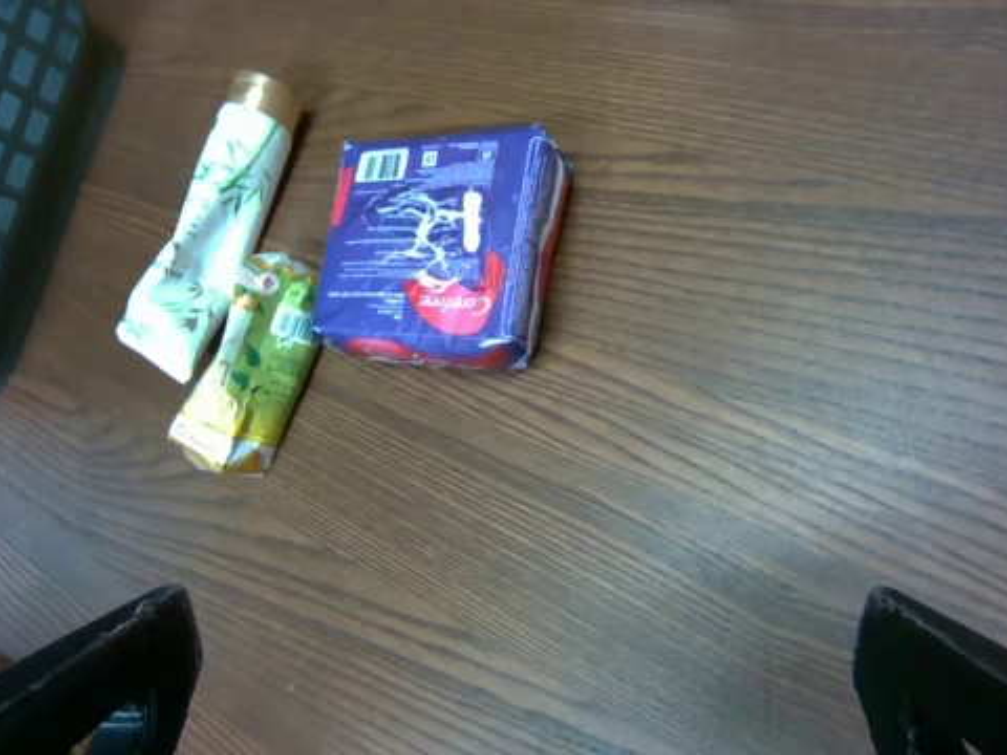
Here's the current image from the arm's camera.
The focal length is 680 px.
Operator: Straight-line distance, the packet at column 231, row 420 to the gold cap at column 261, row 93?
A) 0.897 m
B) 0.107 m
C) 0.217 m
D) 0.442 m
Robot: C
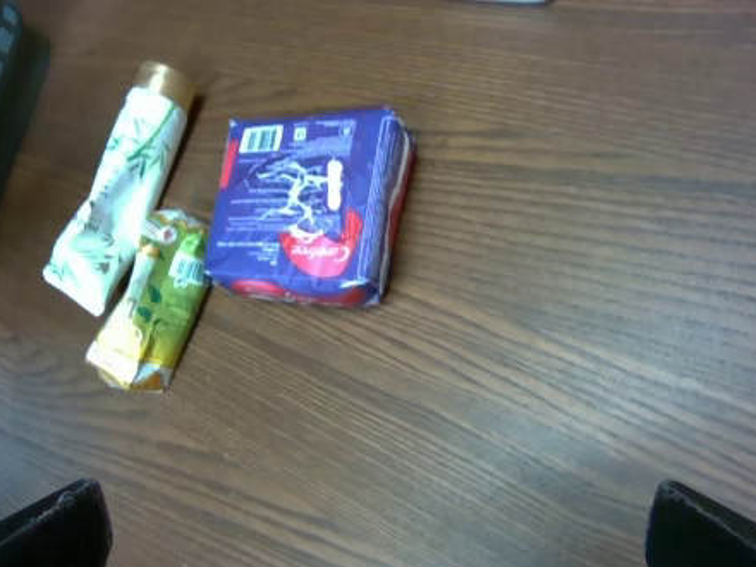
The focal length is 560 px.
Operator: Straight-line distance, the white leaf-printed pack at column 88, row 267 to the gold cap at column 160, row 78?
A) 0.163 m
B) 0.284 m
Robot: A
